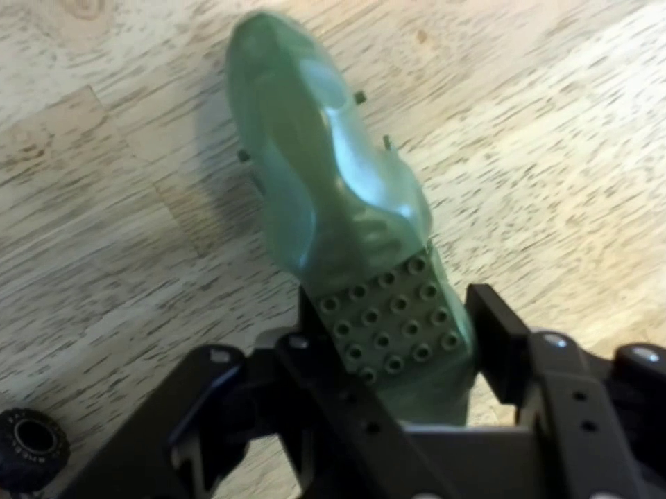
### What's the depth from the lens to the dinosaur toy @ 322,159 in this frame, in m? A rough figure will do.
0.12 m

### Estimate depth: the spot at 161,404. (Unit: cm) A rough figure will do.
10 cm

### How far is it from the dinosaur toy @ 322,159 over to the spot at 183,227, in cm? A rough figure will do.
7 cm

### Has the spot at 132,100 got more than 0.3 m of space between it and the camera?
nope

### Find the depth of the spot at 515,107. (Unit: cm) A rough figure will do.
19 cm

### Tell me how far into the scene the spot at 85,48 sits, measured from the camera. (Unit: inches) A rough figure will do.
6 in

